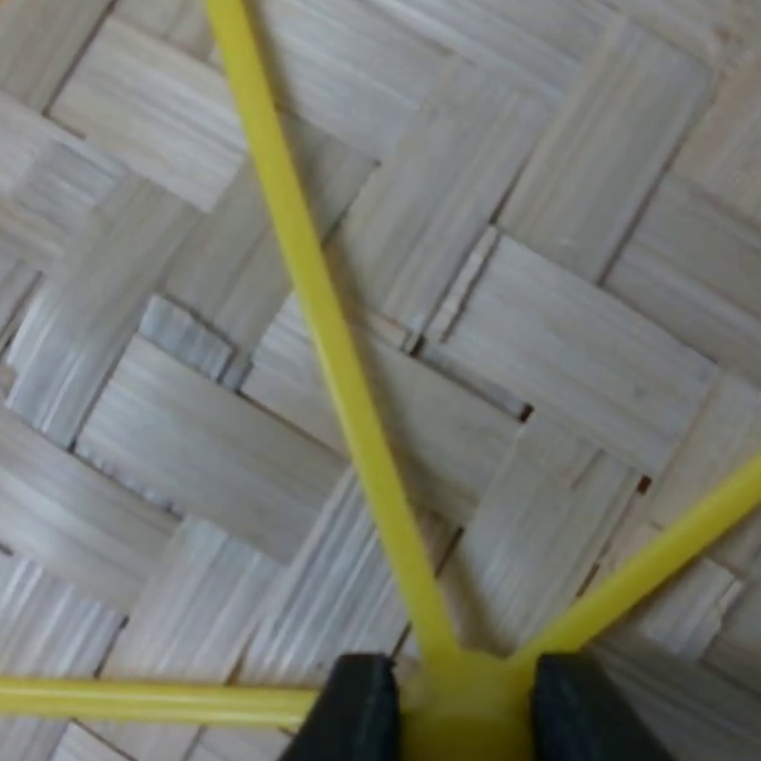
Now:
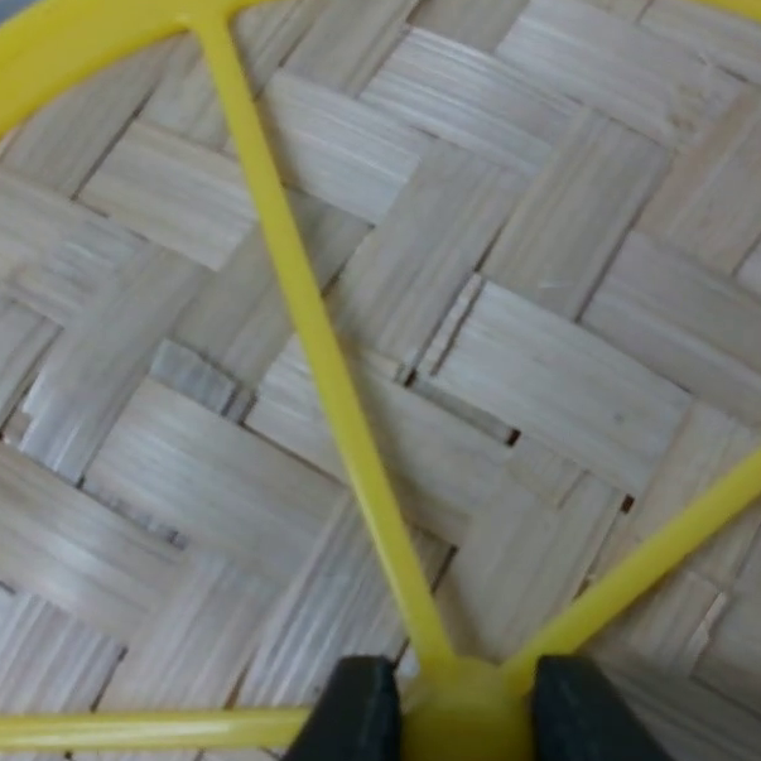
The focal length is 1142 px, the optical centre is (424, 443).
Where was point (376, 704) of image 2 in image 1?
on the gripper
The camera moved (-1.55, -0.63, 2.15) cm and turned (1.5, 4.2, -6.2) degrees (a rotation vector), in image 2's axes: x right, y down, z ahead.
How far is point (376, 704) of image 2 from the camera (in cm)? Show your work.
In image 1: it moves with the camera, so can't triangulate
Depth by eye: about 10.2 cm
